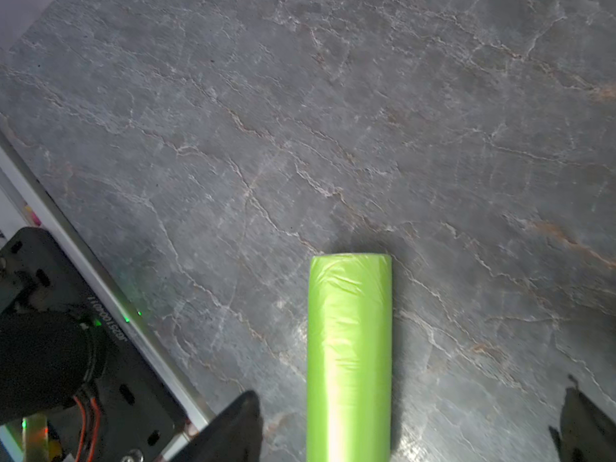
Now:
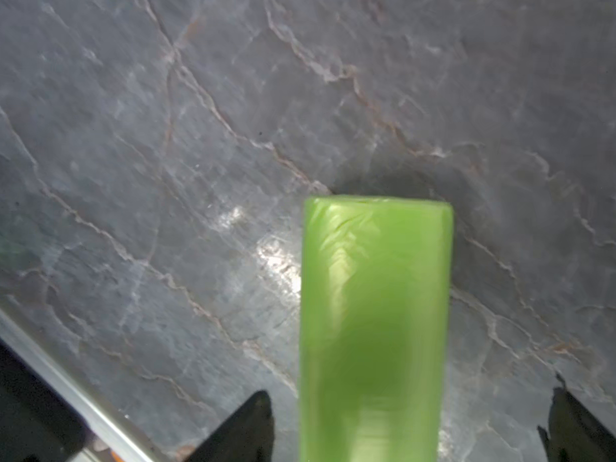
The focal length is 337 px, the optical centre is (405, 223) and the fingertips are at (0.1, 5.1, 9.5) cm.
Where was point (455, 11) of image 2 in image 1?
[393, 152]
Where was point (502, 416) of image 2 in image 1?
[444, 400]
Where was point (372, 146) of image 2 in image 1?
[351, 229]
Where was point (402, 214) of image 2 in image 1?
[360, 261]
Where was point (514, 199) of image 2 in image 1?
[437, 252]
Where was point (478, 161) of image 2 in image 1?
[412, 231]
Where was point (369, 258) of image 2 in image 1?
[341, 287]
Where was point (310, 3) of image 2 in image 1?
[317, 158]
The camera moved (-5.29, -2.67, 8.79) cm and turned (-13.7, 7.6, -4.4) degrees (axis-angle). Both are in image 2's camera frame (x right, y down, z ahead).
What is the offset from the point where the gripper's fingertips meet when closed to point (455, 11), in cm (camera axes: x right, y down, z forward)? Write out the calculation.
In image 1: (393, 152)
Lens distortion: small
Corrected for the turn = (393, 152) rotated by (13.7, -7.6, 4.4) degrees = (354, 57)
Parallax in x = 354 - 455 = -101 px
Pixels from centre = 354 - 405 = -51 px
Depth = (focal length · move right - pixels from centre · move ahead) / parallax = (337 · (-5.29) - (-51) · 8.79) / (-101) = (-1782.73 - (-448.29)) / (-101) = -1334.44 / (-101) = 13.2 cm
Right of the camera ≈ 1.9 cm
Down from the camera ≈ -7.7 cm
Offset = (right, down, depth) - fingertips = (1.9, -7.7, 13.2) - (0.1, 5.1, 9.5) = (1.8, -12.8, 3.7) cm
Between the fingers? no
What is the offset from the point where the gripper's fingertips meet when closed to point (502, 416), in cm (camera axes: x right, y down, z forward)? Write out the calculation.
In image 1: (444, 400)
Lens distortion: small
Corrected for the turn = (444, 400) rotated by (13.7, -7.6, 4.4) degrees = (388, 307)
Parallax in x = 388 - 502 = -114 px
Pixels from centre = 388 - 405 = -17 px
Depth = (focal length · move right - pixels from centre · move ahead) / parallax = (337 · (-5.29) - (-17) · 8.79) / (-114) = (-1782.73 - (-149.43)) / (-114) = -1633.3 / (-114) = 14.3 cm
Right of the camera ≈ 4.1 cm
Down from the camera ≈ 7.7 cm
Offset = (right, down, depth) - fingertips = (4.1, 7.7, 14.3) - (0.1, 5.1, 9.5) = (4.0, 2.6, 4.8) cm
Between the fingers? no
